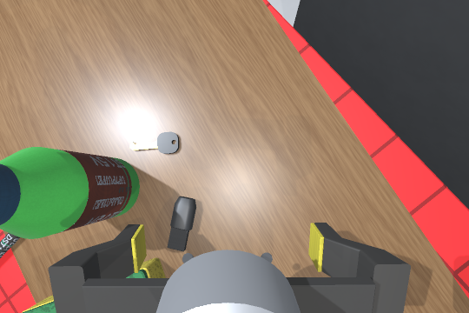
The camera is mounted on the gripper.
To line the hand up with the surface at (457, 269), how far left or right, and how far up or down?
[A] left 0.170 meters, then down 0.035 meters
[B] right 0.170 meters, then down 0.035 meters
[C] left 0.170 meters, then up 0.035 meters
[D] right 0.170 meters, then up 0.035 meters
B
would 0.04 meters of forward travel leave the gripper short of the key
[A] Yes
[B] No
A
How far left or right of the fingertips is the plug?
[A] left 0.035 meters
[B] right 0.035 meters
A
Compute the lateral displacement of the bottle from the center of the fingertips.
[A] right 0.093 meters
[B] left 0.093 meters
B
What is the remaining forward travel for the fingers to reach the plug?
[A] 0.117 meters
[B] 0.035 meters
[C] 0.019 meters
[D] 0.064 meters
B
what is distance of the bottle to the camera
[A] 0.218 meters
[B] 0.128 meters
B
